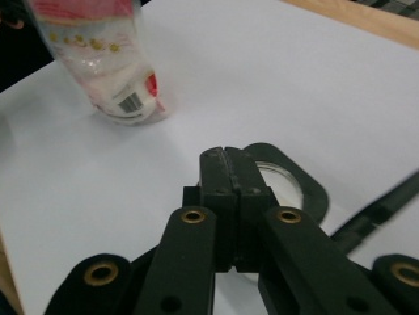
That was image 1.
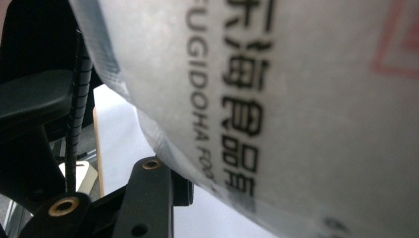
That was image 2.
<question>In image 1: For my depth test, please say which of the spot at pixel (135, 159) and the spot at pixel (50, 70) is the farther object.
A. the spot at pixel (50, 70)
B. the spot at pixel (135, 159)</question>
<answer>A. the spot at pixel (50, 70)</answer>
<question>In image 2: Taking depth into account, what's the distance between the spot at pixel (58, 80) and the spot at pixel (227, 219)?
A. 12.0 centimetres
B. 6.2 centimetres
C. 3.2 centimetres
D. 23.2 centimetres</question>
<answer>D. 23.2 centimetres</answer>
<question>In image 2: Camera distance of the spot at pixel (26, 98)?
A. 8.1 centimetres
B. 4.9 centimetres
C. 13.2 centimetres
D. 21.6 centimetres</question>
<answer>D. 21.6 centimetres</answer>
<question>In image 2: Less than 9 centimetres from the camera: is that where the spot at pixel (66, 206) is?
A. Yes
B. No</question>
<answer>A. Yes</answer>
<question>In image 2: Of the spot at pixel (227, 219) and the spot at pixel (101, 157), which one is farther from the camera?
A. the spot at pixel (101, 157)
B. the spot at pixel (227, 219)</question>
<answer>A. the spot at pixel (101, 157)</answer>
